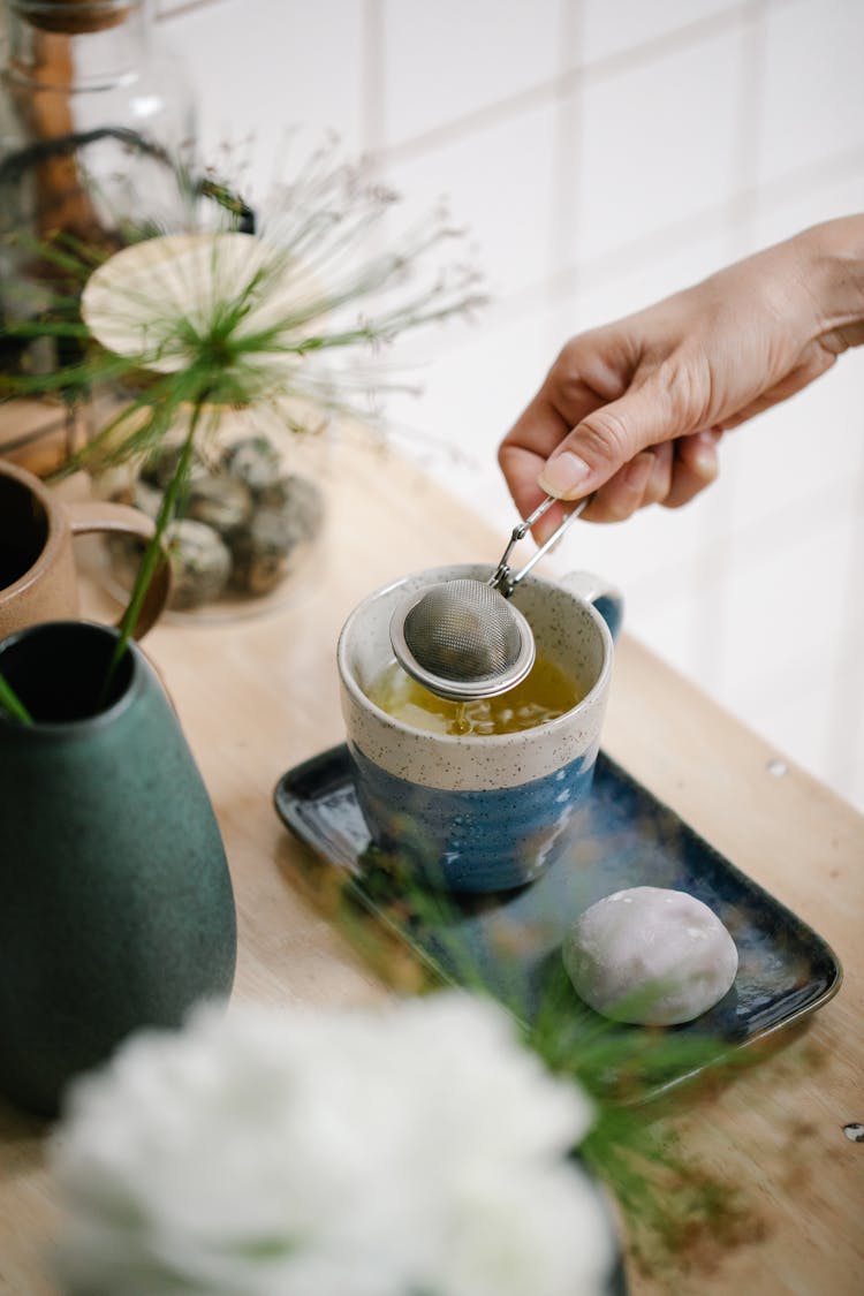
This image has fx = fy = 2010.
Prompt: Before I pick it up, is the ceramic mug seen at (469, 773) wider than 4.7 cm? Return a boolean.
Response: True

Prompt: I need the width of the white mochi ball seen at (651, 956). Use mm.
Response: Somewhere near 54 mm.

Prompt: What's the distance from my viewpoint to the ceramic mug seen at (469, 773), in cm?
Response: It's roughly 61.1 cm from the lens.

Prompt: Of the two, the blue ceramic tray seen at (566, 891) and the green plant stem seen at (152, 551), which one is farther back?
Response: I'd go with the blue ceramic tray.

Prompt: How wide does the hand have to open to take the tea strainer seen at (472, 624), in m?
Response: My estimate is 0.043 m.

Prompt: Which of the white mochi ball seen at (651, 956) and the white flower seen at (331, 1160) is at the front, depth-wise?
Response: The white flower, by the look of it.

